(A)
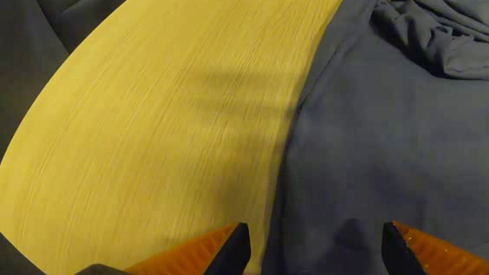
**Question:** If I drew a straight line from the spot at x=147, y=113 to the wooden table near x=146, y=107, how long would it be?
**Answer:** 0.9 cm.

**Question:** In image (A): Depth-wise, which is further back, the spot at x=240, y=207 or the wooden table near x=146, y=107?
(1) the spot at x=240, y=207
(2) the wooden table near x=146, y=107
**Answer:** (2) the wooden table near x=146, y=107

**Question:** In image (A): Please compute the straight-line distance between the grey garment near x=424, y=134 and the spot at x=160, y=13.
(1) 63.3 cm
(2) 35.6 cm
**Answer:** (2) 35.6 cm

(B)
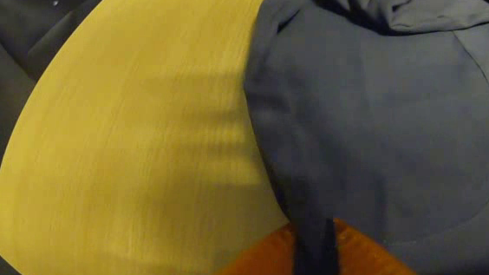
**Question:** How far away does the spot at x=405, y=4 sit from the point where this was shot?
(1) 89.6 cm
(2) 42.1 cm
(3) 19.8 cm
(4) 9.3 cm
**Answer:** (3) 19.8 cm

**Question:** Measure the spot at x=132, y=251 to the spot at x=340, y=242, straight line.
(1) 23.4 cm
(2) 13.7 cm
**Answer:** (2) 13.7 cm

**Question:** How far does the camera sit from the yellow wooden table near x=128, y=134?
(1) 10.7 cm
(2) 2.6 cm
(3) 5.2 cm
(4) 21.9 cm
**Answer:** (4) 21.9 cm

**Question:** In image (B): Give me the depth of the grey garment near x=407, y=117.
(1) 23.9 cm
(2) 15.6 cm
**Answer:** (2) 15.6 cm

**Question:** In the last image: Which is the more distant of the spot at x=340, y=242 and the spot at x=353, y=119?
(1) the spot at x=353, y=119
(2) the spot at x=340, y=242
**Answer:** (1) the spot at x=353, y=119

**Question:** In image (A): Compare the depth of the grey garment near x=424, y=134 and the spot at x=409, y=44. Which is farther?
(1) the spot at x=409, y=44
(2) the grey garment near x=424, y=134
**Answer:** (1) the spot at x=409, y=44

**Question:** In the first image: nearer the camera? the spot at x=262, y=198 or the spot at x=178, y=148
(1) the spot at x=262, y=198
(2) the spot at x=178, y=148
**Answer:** (1) the spot at x=262, y=198

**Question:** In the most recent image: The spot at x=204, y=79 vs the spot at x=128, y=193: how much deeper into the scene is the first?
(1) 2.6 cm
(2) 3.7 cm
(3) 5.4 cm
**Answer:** (2) 3.7 cm

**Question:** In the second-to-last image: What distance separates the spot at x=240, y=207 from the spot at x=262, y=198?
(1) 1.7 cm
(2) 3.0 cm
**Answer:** (1) 1.7 cm

